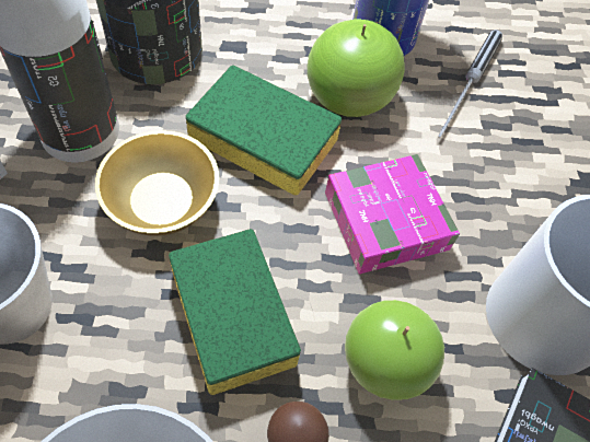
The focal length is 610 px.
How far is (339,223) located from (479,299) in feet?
0.396

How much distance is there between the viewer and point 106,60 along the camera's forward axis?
1.894 feet

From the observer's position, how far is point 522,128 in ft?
1.870

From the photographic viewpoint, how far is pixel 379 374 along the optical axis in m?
0.395

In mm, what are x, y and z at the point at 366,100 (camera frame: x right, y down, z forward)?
(59, -101, 515)

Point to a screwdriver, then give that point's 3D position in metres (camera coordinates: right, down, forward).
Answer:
[477, 68], at (0.171, -0.144, 0.586)

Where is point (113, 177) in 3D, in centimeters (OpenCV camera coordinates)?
(-14.8, -3.5, 49.0)

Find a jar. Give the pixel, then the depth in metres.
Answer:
[148,3], 0.483 metres

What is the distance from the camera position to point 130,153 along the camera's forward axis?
0.499m

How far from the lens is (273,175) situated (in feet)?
1.664

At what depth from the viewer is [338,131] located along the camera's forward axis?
534mm

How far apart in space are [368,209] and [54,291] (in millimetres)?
248

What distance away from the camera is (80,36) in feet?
1.374

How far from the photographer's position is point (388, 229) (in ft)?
1.551
